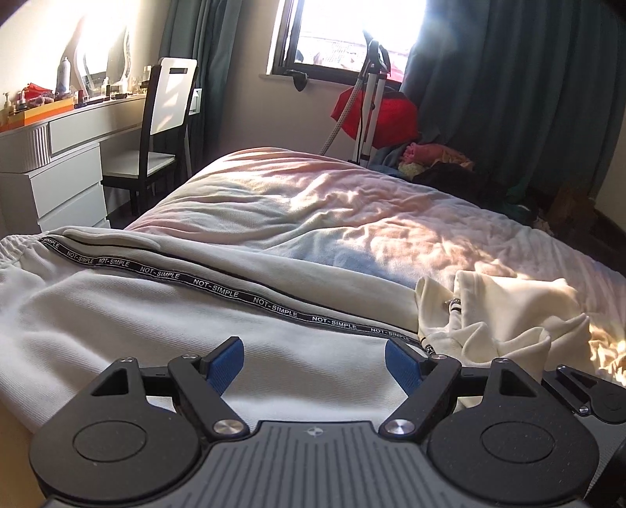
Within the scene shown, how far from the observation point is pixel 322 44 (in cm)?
137.9

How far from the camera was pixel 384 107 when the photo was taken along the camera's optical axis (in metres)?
1.137

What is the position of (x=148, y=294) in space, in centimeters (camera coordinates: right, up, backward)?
(-13.4, -1.8, -20.6)

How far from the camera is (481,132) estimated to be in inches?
51.98

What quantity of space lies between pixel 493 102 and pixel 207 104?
1.684 meters

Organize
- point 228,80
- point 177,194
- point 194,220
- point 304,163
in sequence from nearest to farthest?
point 194,220, point 177,194, point 304,163, point 228,80

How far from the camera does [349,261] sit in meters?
0.361

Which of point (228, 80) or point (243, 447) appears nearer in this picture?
point (243, 447)

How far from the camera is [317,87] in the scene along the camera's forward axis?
1422mm

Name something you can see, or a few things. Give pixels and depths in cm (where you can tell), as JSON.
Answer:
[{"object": "white dresser", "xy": [58, 167]}, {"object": "chair", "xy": [164, 117], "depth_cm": 101.7}, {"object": "bed", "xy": [313, 204], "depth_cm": 46.2}, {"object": "red bag", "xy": [387, 117], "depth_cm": 115.5}, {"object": "window", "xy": [344, 35]}]

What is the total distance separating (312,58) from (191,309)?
1.829 meters

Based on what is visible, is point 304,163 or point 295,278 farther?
point 304,163

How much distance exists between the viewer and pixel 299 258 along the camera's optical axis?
1.148ft

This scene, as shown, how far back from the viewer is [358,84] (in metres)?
1.011

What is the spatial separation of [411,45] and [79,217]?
1.881 metres

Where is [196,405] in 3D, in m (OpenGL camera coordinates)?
(-0.033, -0.036, -0.069)

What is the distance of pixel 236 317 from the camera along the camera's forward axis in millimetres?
224

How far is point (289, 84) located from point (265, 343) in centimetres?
168.8
